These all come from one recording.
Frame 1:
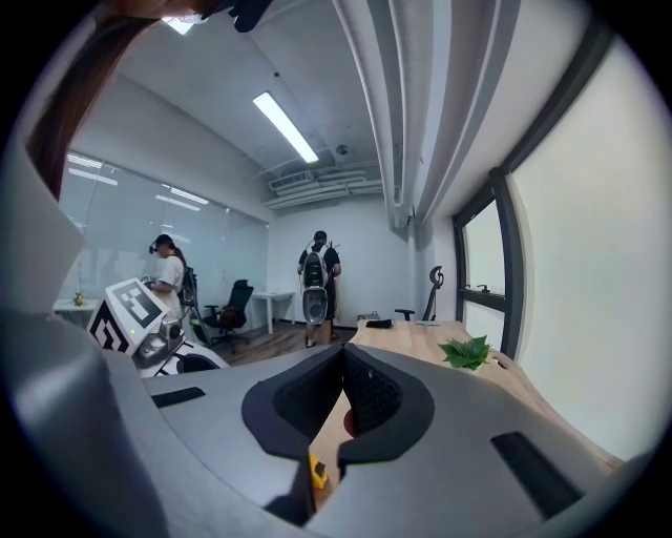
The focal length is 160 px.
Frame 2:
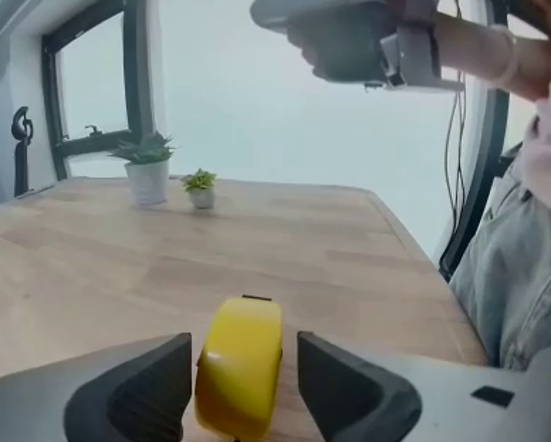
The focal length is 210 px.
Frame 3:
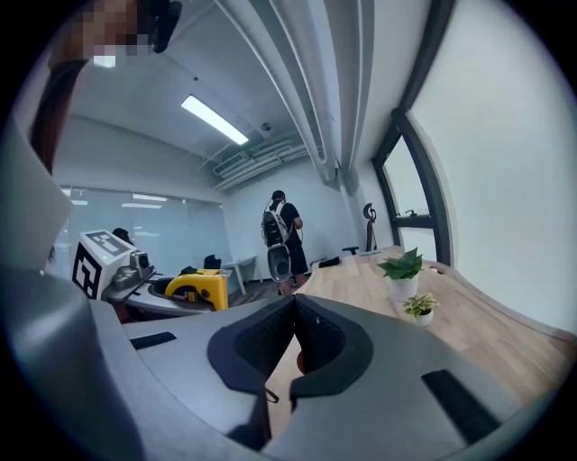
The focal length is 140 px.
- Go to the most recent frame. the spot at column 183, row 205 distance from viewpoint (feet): 8.3
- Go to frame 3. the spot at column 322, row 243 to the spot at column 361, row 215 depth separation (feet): 2.4
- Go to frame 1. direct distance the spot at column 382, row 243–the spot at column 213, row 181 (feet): 10.8
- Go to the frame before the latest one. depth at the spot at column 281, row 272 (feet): 0.9
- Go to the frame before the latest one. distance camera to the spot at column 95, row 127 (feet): 3.5
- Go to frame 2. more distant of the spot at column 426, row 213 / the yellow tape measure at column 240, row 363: spot at column 426, row 213
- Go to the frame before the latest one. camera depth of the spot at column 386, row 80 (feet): 0.6
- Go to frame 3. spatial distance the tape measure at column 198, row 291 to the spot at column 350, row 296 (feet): 1.9
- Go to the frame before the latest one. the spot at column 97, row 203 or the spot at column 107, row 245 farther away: spot at column 97, row 203
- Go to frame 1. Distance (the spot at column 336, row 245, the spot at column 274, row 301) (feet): 6.7
